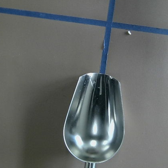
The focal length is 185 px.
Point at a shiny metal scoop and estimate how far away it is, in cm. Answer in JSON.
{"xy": [94, 123], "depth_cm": 29.9}
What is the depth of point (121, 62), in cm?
33.2
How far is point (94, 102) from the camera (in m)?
0.307
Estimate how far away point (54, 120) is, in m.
0.335
